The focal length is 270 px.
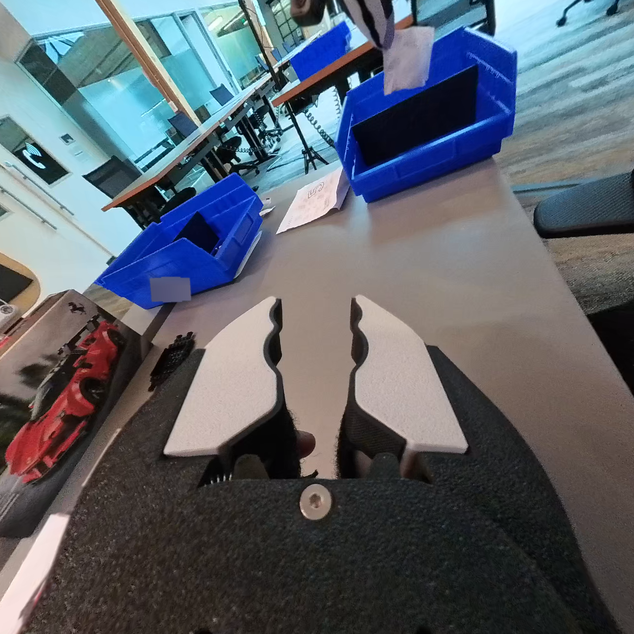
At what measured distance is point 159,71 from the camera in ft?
11.492

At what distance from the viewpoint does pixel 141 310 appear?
586mm

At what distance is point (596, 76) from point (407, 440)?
2.642 metres

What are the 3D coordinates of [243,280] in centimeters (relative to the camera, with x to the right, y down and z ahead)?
(-12.8, -6.2, 46.0)

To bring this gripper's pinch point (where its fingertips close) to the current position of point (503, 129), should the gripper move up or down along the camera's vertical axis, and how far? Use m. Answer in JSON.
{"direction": "up", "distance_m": 0.218}

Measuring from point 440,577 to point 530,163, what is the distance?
188.2 centimetres

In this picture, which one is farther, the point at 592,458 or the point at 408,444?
the point at 592,458

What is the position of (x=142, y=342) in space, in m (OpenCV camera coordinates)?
(-0.290, 0.042, 0.442)

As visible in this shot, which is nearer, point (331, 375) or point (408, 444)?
point (408, 444)

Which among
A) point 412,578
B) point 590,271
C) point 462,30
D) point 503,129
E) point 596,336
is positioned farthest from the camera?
point 590,271

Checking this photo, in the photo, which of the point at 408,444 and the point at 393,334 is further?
the point at 393,334

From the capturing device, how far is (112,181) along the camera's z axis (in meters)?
2.501

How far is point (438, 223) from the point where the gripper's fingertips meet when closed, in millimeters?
255

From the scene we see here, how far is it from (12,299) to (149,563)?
549mm

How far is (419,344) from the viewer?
3.69 inches

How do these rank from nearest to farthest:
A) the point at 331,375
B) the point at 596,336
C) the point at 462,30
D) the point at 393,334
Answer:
1. the point at 393,334
2. the point at 596,336
3. the point at 331,375
4. the point at 462,30

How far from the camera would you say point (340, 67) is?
1.337m

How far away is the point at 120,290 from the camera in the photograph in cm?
52.1

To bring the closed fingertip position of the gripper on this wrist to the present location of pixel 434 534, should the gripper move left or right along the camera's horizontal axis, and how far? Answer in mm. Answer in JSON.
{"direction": "right", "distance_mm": 20}

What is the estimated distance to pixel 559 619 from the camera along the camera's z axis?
1.46 inches

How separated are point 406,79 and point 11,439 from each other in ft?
2.427

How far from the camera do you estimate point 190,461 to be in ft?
0.199

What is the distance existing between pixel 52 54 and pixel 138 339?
5927 mm

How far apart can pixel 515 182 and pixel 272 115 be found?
4.428m

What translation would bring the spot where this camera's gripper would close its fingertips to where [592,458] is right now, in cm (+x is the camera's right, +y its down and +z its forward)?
(15.1, 8.6, 0.1)

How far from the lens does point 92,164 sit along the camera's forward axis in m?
4.359

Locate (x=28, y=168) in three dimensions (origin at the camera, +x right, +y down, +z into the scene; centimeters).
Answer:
(-395.4, -202.8, 364.2)
